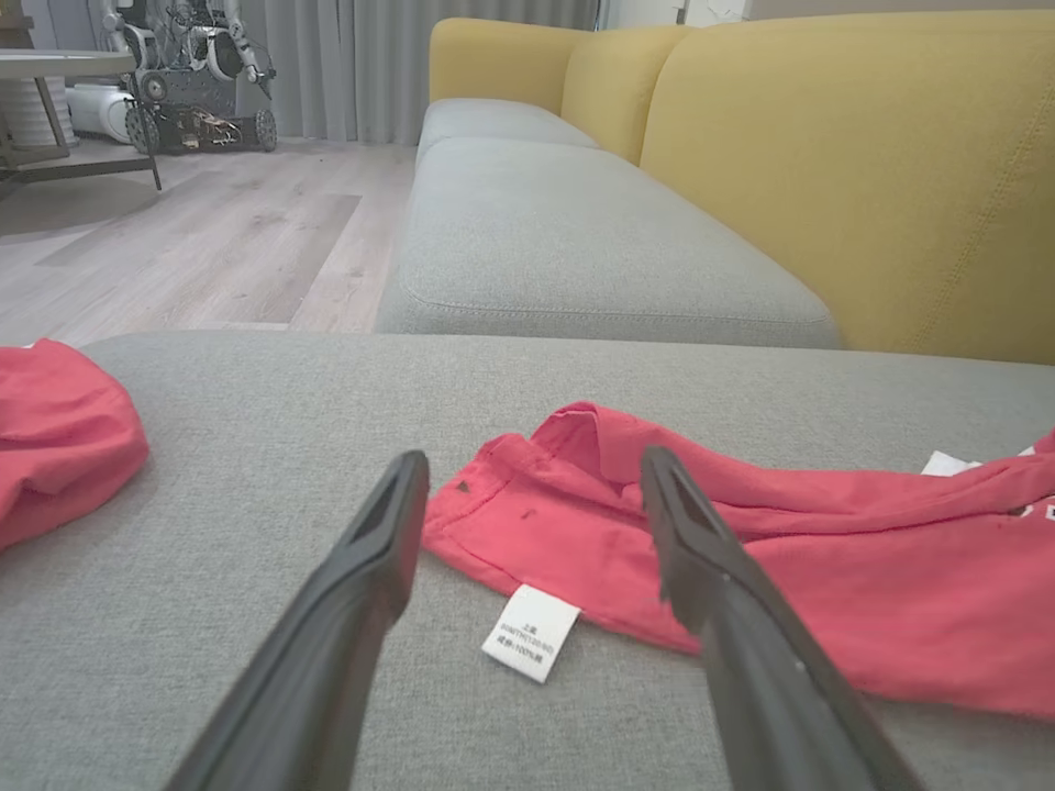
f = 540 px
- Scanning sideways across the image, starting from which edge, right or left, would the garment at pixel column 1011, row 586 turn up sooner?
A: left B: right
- B
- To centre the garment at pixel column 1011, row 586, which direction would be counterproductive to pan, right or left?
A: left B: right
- A
